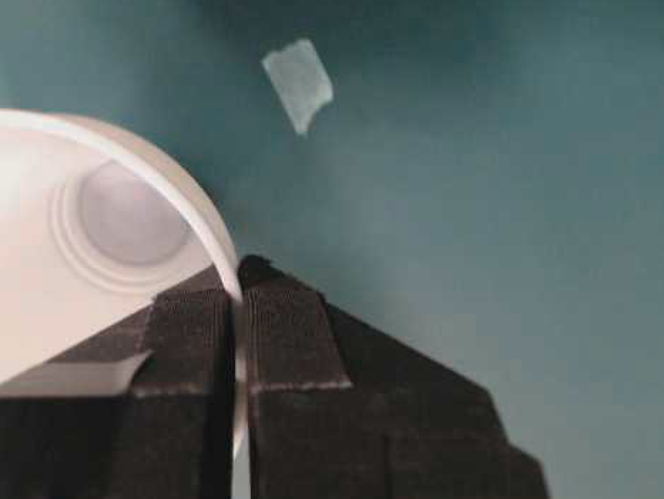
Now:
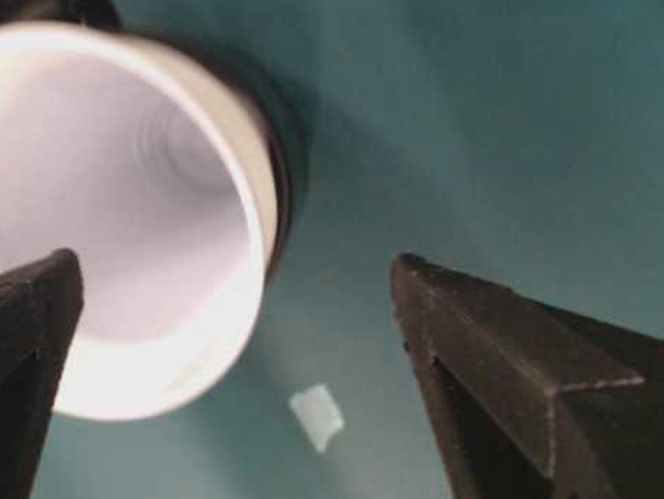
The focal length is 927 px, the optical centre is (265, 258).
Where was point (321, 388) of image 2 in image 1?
[305, 44]
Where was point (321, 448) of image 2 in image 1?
[300, 127]
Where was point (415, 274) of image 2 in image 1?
on the gripper
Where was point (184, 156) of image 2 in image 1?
out of view
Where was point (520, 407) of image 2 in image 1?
on the gripper
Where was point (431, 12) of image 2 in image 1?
out of view
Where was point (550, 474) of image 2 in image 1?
on the gripper
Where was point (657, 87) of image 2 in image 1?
out of view
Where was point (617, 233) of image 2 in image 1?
out of view
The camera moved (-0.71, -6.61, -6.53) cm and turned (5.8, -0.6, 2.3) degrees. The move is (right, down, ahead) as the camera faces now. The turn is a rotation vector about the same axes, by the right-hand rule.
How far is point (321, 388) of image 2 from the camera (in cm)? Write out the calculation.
In image 1: (305, 44)
Lens distortion: small
Corrected for the turn = (305, 44) rotated by (-5.8, 0.6, -2.3) degrees = (307, 139)
Disparity in y = 139 - 388 = -249 px
Pixels from centre = 139 - 258 = -119 px
Depth = (focal length · move down - pixels from centre · move ahead) / disparity = (927 · (-6.61) - (-119) · (-6.53)) / (-249) = (-6127.47 - 777.07) / (-249) = -6904.54 / (-249) = 27.7 cm
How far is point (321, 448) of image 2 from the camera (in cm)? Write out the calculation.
In image 1: (300, 127)
Lens distortion: small
Corrected for the turn = (300, 127) rotated by (-5.8, 0.6, -2.3) degrees = (306, 220)
Disparity in y = 220 - 448 = -228 px
Pixels from centre = 220 - 258 = -38 px
Depth = (focal length · move down - pixels from centre · move ahead) / disparity = (927 · (-6.61) - (-38) · (-6.53)) / (-228) = (-6127.47 - 248.14) / (-228) = -6375.61 / (-228) = 28.0 cm
